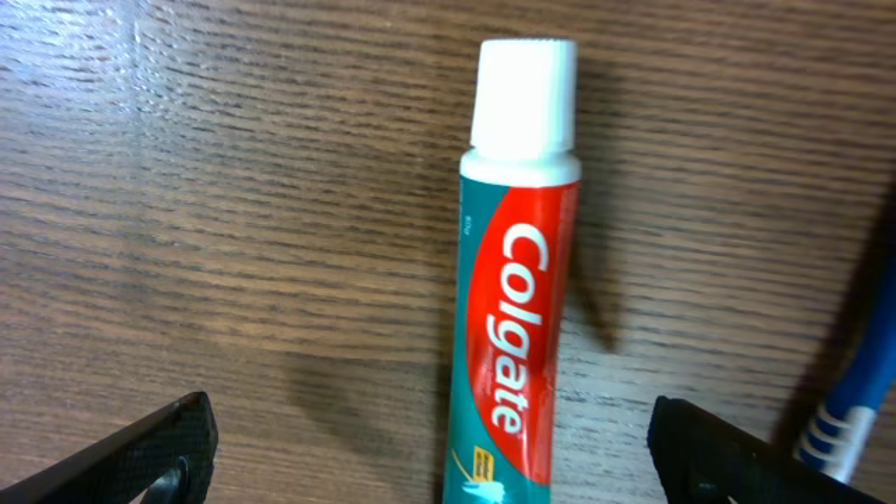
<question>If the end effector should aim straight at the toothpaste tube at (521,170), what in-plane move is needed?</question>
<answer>Correction is 1.3 cm to the right and 5.2 cm up.</answer>
